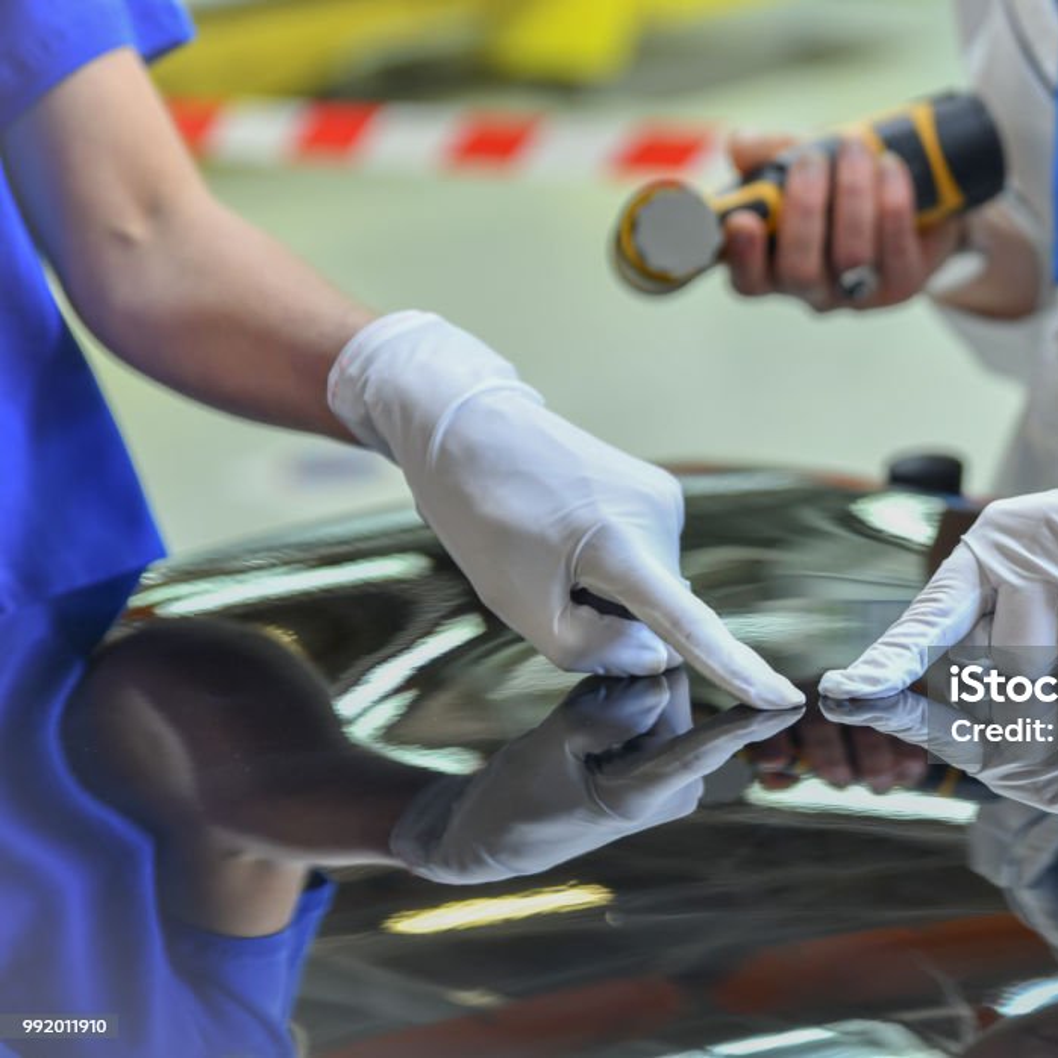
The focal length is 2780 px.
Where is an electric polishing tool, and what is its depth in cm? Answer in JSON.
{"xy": [911, 134], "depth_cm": 140.4}
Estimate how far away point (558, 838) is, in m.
0.933
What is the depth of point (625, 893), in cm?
90.0
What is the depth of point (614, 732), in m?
1.010
